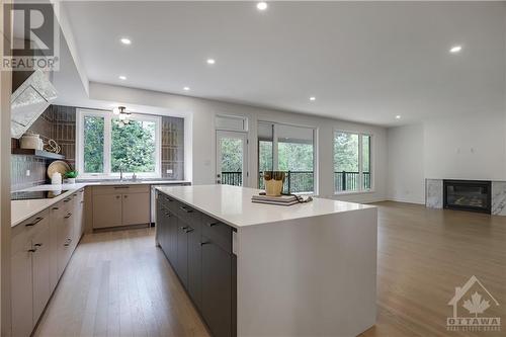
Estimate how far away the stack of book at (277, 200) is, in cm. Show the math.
Opposite edges: (251, 200), (298, 200)
Physical size: about 37.1 cm
Apparent size = 298 - 251 = 47 px
Focal length: about 250 px
Depth = focal length * physical size / apparent size = 250 * 37.1 / 47 = 197.3 cm
